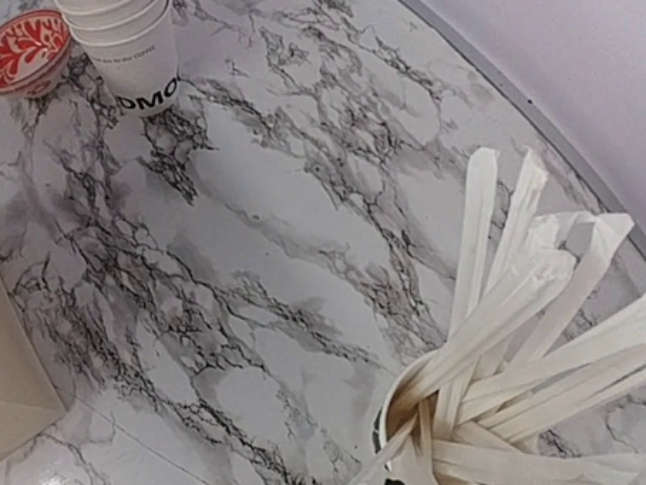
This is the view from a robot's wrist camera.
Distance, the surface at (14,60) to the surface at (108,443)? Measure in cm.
40.9 cm

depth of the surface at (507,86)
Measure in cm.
47.3 cm

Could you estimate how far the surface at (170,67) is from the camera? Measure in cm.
39.7 cm

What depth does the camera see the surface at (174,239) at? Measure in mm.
384 mm

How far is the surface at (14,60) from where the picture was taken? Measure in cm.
43.6 cm

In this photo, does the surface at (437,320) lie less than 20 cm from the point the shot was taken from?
no

